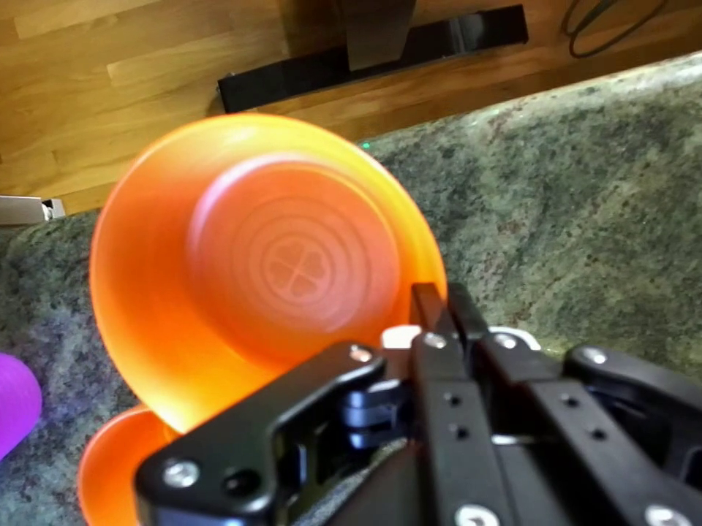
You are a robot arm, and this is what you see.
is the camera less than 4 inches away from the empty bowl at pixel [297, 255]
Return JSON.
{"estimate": false}
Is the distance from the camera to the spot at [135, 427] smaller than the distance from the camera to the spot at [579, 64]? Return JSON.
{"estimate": true}
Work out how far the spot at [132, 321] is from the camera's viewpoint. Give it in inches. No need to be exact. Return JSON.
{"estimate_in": 8}
